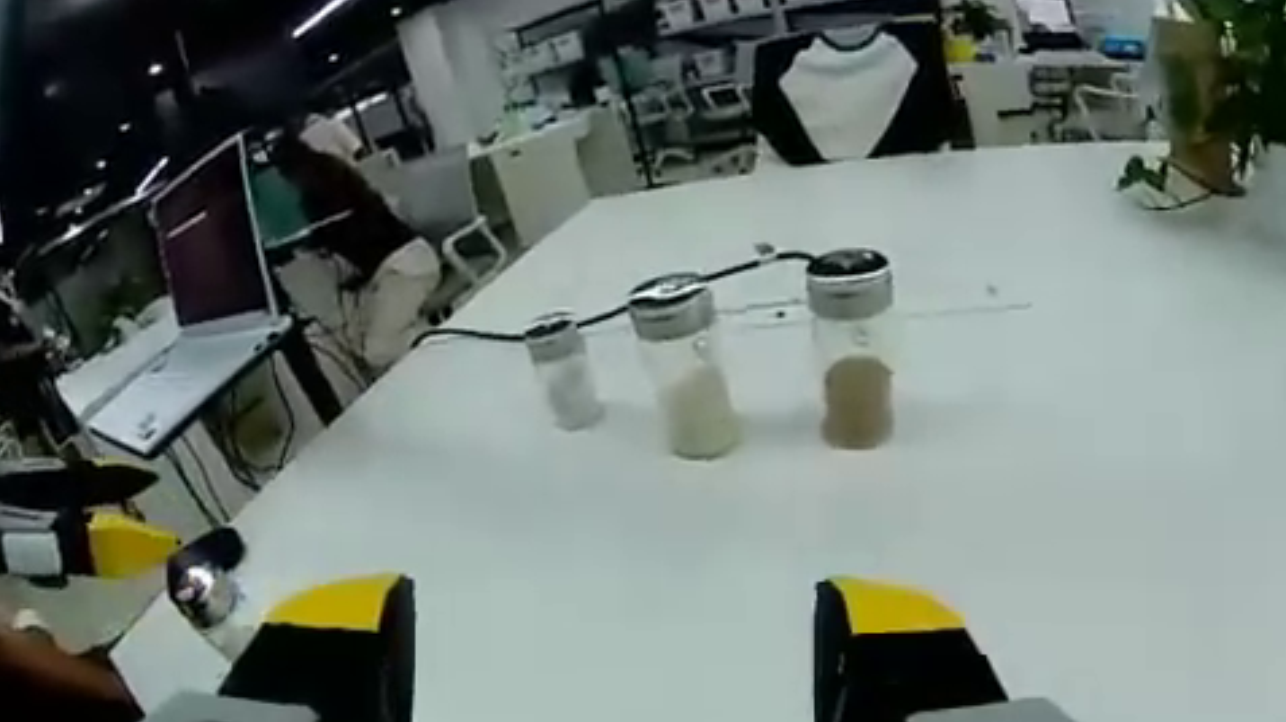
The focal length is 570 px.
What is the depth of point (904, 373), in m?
0.410
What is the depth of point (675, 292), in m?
0.370
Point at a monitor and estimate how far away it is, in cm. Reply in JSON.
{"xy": [203, 216], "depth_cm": 63.3}
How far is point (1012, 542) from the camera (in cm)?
24.2
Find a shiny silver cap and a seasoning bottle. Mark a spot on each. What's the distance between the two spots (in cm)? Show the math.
Shiny silver cap: pixel (850, 284), depth ≈ 31.2 cm
Seasoning bottle: pixel (669, 311), depth ≈ 35.5 cm
Offset across the image ≈ 10.5 cm
Depth offset = 35.5 − 31.2 = 4.3 cm
Distance = √(offset across the image² + depth offset²) = √(10.5² + 4.3²) = 11.3 cm
